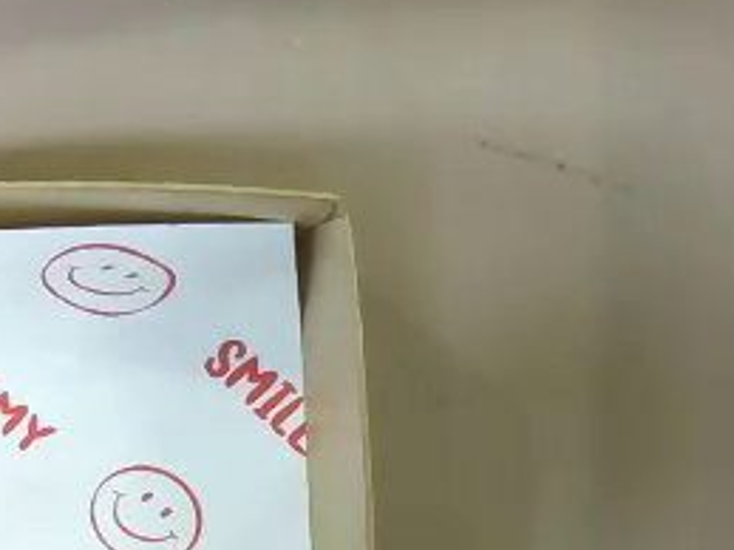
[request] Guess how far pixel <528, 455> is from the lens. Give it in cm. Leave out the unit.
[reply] 14.8
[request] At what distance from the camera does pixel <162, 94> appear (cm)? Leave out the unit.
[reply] 13.7
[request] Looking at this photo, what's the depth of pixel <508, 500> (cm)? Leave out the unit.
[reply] 15.0
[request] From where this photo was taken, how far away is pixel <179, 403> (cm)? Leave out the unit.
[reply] 14.3
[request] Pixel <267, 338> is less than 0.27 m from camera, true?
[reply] yes
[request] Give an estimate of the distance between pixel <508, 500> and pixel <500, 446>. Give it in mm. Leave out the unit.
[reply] 9
